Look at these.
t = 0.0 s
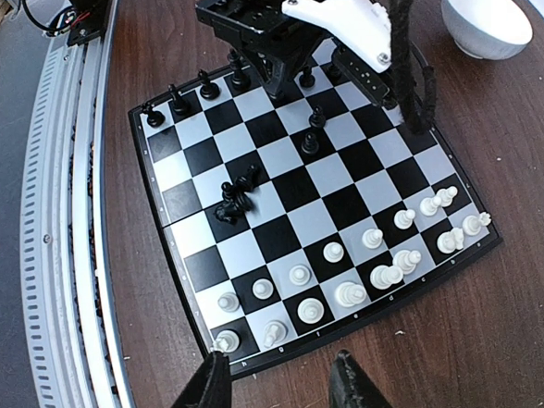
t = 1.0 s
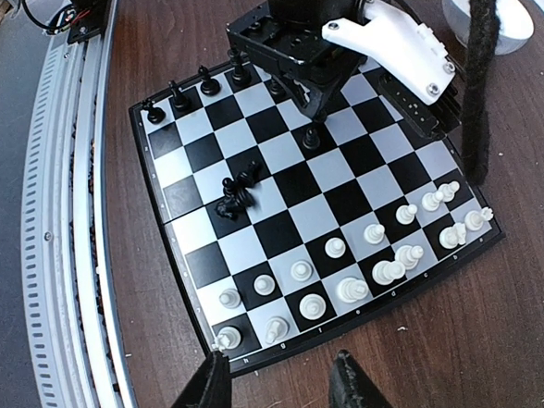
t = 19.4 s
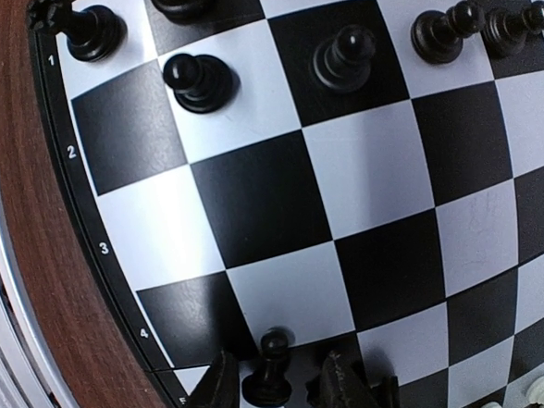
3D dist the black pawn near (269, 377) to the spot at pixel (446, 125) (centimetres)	9
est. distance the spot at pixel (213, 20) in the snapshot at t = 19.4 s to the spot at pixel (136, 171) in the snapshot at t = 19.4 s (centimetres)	5
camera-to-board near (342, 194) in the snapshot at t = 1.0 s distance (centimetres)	25
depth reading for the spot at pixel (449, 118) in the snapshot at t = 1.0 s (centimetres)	16
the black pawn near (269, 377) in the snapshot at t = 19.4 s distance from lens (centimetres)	9
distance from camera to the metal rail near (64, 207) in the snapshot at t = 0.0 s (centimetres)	30
